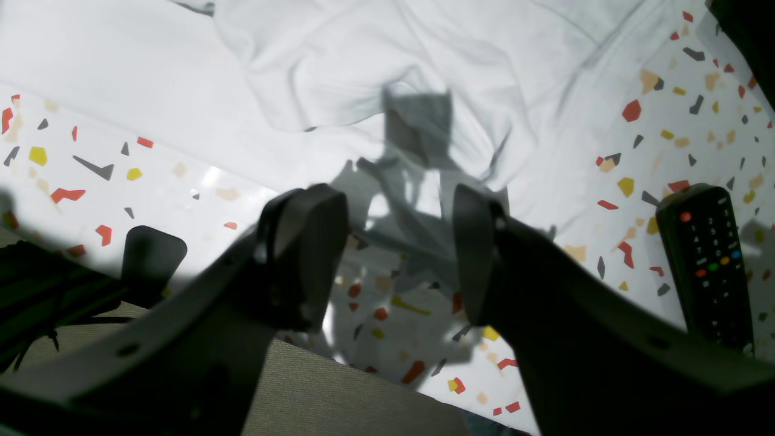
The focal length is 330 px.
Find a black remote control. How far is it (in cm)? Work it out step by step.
Pixel: (695, 217)
Opposite edges: (675, 282), (744, 265)
Size in the image = sqrt((744 - 675)^2 + (282 - 265)^2) = 71 px
True size ≈ 5.0 cm
Depth = focal length * true size / size in the image = 330 * 5.0 / 71 = 23.2 cm
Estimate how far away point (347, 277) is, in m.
0.235
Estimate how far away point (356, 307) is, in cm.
23.9
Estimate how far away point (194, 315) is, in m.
0.061
